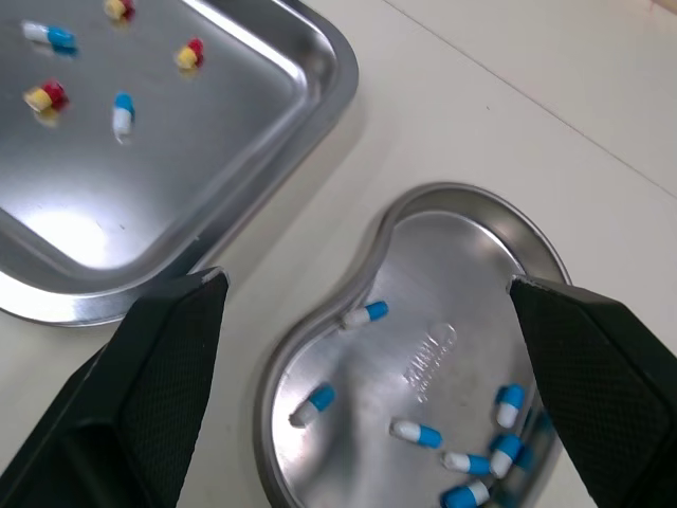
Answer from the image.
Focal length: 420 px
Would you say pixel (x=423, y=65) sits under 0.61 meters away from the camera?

yes

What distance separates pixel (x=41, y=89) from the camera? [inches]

7.4 inches

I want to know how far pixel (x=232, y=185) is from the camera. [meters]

0.198 meters

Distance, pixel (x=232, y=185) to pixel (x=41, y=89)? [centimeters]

9.7 centimeters

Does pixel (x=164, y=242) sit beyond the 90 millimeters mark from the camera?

yes

